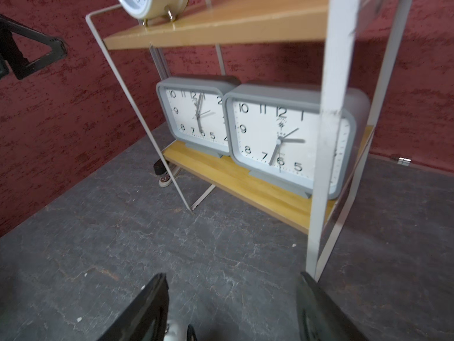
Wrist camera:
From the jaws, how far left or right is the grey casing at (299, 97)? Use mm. Best guess: 66mm right.
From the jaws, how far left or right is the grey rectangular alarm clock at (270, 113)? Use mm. Best guess: 43mm right.
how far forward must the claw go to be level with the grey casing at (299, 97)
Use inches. 5.4in or so.
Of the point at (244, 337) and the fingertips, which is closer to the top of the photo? The fingertips are nearer the top of the photo than the point at (244, 337).
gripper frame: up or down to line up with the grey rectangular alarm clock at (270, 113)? For pointing at the grey rectangular alarm clock at (270, 113), the required vertical shift in the gripper frame is up.
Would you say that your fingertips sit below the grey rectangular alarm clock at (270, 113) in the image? Yes.
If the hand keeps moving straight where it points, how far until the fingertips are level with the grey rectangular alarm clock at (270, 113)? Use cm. The grey rectangular alarm clock at (270, 113) is 15.7cm ahead.
